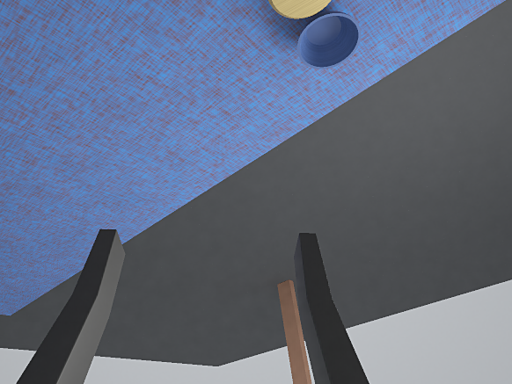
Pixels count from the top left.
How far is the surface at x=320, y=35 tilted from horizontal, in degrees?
0°
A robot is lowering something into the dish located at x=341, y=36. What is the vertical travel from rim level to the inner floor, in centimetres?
3 centimeters
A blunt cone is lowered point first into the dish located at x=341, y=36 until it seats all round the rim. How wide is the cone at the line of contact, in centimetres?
8 centimeters
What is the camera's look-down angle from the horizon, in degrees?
33°
